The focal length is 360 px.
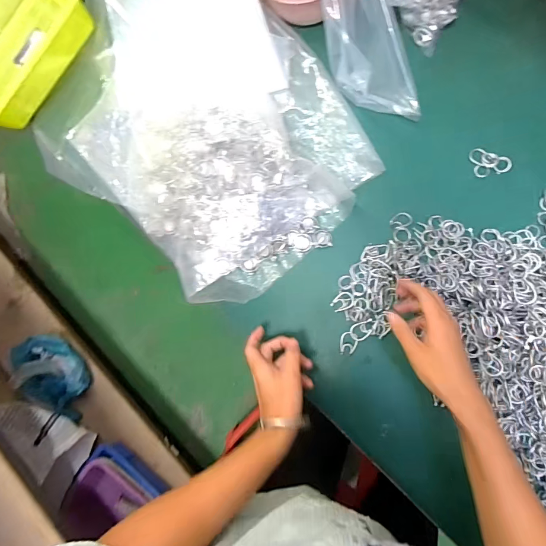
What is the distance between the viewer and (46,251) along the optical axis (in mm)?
1426

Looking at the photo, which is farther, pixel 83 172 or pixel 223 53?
pixel 83 172

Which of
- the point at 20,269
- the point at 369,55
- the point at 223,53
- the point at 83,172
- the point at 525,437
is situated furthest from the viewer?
the point at 20,269

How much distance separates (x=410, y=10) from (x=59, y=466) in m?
1.307

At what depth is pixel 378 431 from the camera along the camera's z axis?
0.472m

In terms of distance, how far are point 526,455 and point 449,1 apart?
0.605 m

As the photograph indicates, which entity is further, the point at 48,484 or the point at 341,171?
the point at 48,484

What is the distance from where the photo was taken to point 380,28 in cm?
45.1

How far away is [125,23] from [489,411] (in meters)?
0.704

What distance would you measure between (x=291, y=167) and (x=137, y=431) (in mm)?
966

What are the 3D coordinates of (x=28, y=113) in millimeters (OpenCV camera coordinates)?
(-385, -256, 599)

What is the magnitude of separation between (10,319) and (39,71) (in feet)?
3.074

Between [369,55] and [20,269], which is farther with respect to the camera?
[20,269]

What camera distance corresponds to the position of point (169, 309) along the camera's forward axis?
4.552ft

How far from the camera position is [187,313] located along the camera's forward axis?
4.624 ft

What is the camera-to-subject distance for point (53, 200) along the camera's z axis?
143.3 cm

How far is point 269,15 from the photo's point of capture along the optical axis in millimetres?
505

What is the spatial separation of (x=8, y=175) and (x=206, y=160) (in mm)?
1365

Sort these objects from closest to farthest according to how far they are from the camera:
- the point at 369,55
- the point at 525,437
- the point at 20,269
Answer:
the point at 525,437, the point at 369,55, the point at 20,269

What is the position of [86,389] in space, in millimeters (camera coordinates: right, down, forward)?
(-545, 344, 1117)

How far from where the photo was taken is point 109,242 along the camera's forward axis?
1.389 metres

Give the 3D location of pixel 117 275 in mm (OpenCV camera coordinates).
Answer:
(-568, 5, 1382)

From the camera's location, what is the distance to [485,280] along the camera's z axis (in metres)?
0.441
